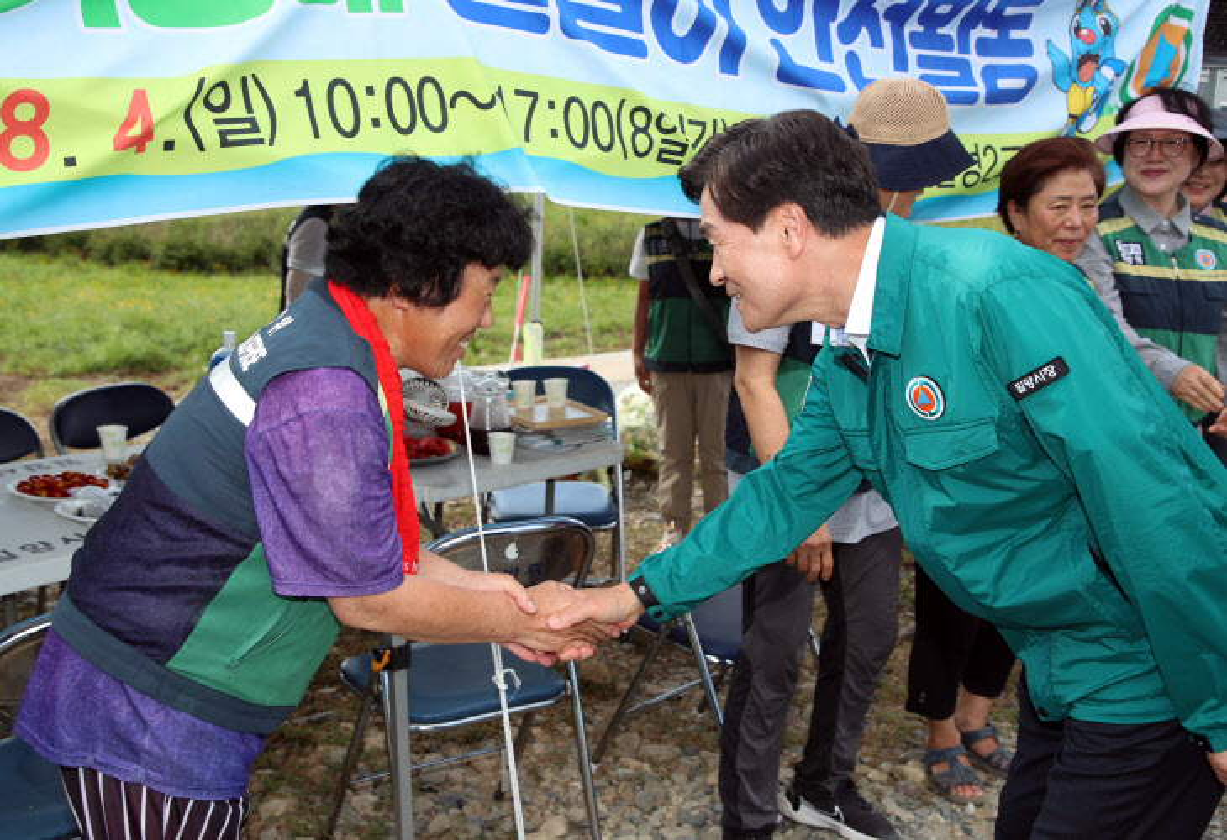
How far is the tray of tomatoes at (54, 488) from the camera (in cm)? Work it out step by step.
Endpoints: (11, 492), (109, 480)
Real size ~ 31.3 cm
Apparent size = sqrt((109 - 11)**2 + (492 - 480)**2) = 99 px
Focal length ~ 980 px
Depth = focal length * real size / apparent size = 980 * 31.3 / 99 = 309.8 cm
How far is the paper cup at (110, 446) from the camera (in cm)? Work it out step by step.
Endpoints: (112, 424), (112, 462)
Real size ~ 13.7 cm
Apparent size = 462 - 424 = 38 px
Depth = focal length * real size / apparent size = 980 * 13.7 / 38 = 353.3 cm
